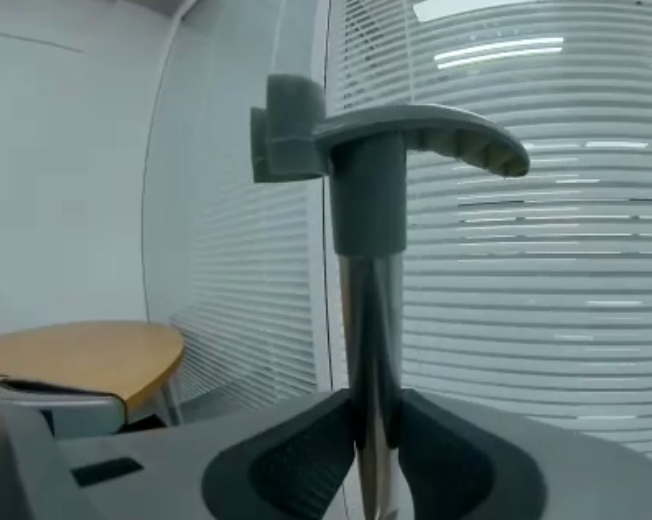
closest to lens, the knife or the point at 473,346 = Not visible.
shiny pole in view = Yes.
